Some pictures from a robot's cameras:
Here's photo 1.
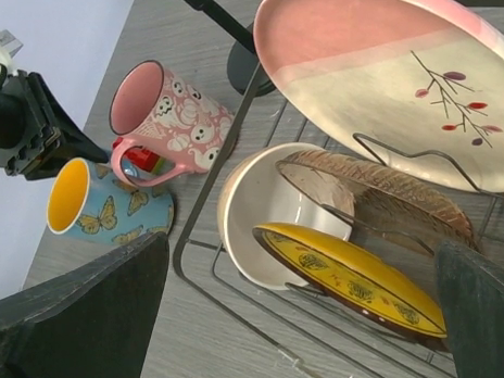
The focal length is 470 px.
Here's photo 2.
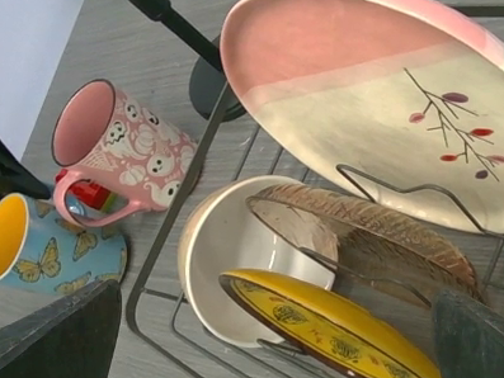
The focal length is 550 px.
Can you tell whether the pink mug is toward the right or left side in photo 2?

left

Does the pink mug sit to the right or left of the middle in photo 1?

left

